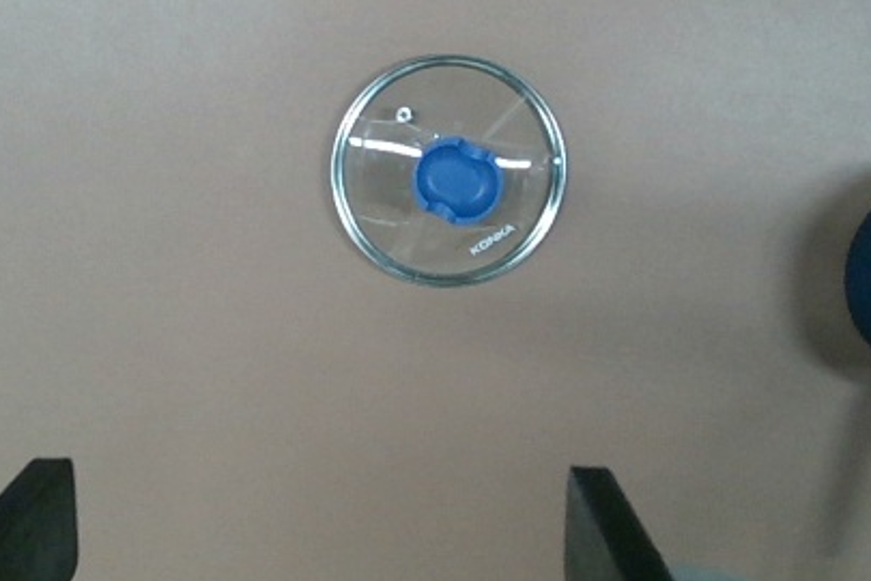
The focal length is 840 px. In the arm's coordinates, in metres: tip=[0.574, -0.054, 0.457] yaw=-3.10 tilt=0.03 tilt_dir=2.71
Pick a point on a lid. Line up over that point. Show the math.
Lid: pixel (446, 166)
Where the gripper would land: (342, 218)
Offset right in the image ≈ 0.072 m
Offset up in the image ≈ 0.040 m
Image right, in the arm's axes = (cos(yaw), sin(yaw)) = (cos(-3.10), sin(-3.10)) = (-0.999, -0.042)
Image up, in the arm's axes = (-sin(yaw), cos(yaw)) = (0.042, -0.999)
Move = offset right × image right + offset up × image up = 0.072 × (-0.999, -0.042) + 0.040 × (0.042, -0.999) = (-0.070, -0.043) m
Goal = tip + move = (0.574, -0.054) + (-0.070, -0.043) = (0.504, -0.097) m
Length of the move = √((-0.070)² + (-0.043)²) = 0.082 m
Already lined up (within 0.02 m)? 0.082 ≥ 0.02, so no
